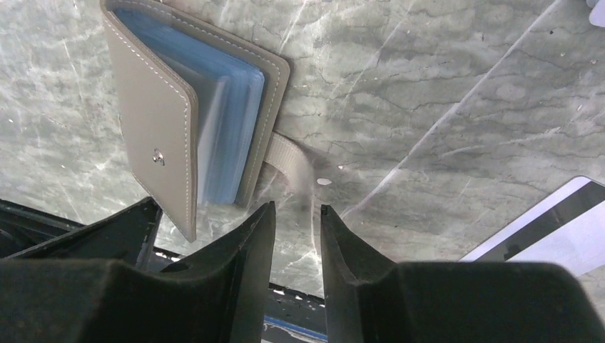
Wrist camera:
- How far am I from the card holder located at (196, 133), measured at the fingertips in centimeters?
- 5.9 cm.
